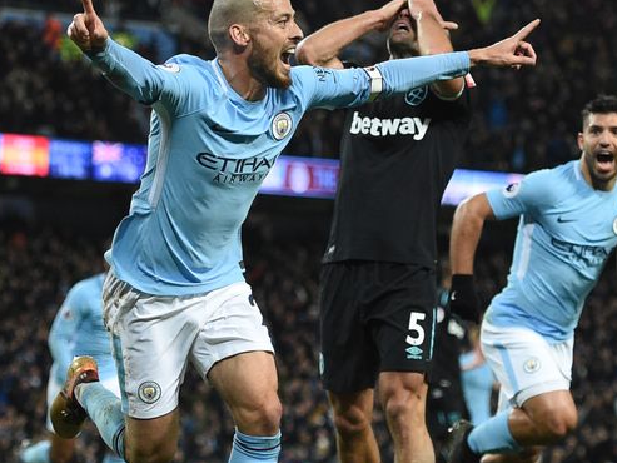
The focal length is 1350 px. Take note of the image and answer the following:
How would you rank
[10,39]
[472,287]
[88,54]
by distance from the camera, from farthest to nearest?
1. [10,39]
2. [472,287]
3. [88,54]

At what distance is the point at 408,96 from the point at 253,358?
1.97 metres

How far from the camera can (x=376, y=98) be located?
20.8 ft

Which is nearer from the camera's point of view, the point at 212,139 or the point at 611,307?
the point at 212,139

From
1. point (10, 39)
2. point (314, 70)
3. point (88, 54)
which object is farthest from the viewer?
point (10, 39)

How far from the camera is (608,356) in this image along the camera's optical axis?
25.9 m

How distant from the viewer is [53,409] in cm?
709

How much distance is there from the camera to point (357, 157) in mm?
7355

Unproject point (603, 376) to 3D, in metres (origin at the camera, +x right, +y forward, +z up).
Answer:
(5.61, 25.45, -2.74)

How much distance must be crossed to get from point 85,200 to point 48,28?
12.7 feet

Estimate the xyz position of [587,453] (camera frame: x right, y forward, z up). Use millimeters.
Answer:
(4607, 22142, -3667)

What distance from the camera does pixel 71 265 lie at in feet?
81.2

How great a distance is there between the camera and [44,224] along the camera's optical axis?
26.9m

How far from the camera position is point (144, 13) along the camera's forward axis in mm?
28579

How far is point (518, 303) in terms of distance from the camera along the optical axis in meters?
8.21

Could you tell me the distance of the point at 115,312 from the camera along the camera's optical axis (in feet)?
20.7

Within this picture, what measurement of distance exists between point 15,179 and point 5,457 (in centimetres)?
872

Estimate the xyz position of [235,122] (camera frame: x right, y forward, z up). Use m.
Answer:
(-0.32, 6.03, 0.49)

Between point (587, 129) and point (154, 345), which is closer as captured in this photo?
point (154, 345)

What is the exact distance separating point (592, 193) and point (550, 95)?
866 inches

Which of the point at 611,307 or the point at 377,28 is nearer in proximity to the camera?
the point at 377,28

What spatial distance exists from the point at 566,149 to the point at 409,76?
2222 centimetres

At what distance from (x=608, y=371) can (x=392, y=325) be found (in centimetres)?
1942
